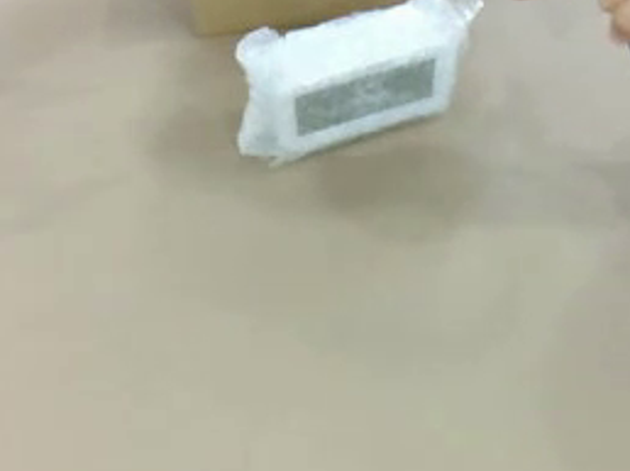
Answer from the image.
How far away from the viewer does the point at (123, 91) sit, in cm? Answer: 72.1
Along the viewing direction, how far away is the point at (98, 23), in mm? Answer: 781
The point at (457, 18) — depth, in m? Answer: 0.630
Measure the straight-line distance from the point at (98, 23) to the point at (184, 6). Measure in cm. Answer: 7.9
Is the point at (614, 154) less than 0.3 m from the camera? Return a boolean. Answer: false
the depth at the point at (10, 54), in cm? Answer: 76.3
